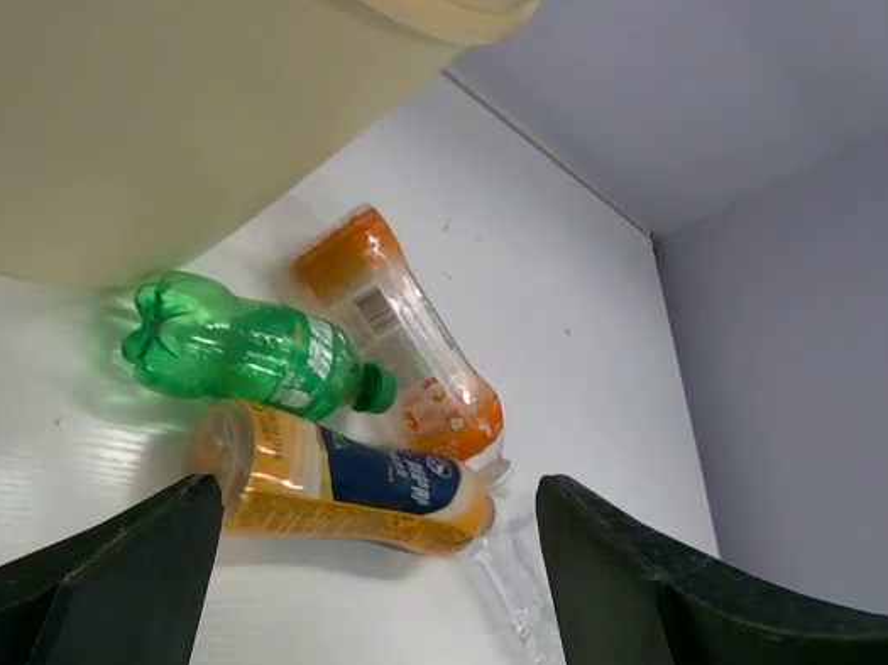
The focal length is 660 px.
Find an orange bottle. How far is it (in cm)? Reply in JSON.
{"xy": [357, 273], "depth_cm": 40.0}
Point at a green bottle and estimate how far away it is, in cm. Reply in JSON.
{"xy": [215, 344], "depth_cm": 31.5}
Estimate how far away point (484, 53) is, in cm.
67.9
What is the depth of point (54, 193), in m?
0.24
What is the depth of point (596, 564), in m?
0.10
